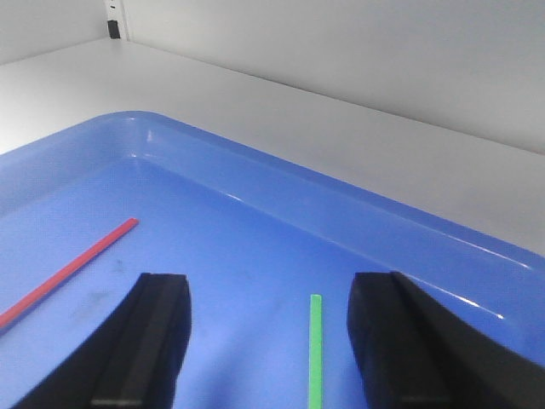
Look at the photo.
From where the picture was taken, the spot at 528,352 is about nineteen centimetres away.
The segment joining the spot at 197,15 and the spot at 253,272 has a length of thirty-seven centimetres.
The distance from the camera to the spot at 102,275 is twenty-two centimetres.
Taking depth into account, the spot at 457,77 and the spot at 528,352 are twenty-four centimetres apart.
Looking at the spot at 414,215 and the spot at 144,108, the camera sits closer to the spot at 414,215.
